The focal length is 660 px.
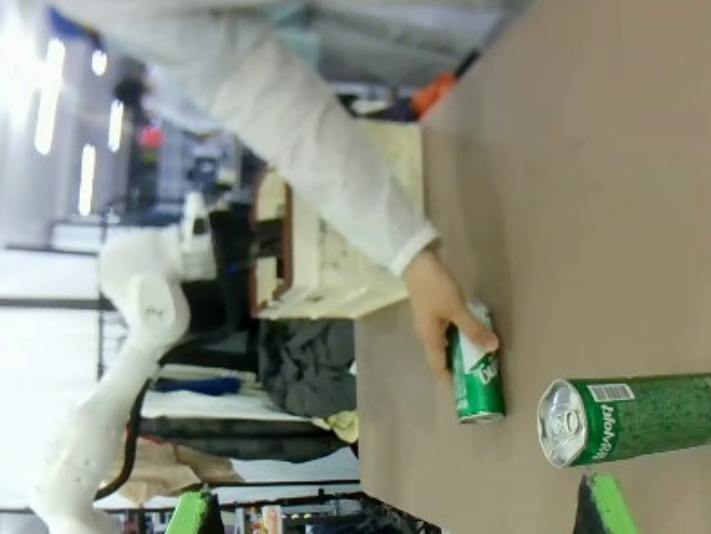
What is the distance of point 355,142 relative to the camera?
0.713 meters

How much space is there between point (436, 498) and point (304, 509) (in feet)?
6.684

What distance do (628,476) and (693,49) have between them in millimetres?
334

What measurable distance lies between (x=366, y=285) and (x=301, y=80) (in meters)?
0.316

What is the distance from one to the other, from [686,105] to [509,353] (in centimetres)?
34.0

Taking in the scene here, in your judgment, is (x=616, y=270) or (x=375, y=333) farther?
(x=375, y=333)

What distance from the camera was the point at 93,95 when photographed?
3309 millimetres

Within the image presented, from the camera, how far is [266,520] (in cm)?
251.7

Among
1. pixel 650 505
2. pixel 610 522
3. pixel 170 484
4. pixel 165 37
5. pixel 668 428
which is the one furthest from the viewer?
pixel 170 484

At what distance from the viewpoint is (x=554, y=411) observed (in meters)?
0.375

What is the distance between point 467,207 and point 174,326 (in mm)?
457

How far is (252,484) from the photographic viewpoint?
6.427 feet

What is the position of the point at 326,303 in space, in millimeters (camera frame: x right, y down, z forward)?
(-45, 55, 1009)

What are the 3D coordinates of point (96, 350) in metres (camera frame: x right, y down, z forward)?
(-0.934, 0.292, 2.241)

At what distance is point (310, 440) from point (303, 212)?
114.1 cm

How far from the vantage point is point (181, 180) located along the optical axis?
3280mm

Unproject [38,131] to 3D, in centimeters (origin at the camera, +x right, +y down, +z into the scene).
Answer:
(-172.7, -75.0, 327.4)

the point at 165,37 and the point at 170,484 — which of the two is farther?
the point at 170,484

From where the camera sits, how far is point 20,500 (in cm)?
204.4

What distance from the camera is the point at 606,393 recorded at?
0.355 metres

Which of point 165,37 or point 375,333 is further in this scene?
point 375,333

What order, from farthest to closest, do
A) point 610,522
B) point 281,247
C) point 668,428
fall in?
1. point 281,247
2. point 668,428
3. point 610,522

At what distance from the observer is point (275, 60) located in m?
0.689
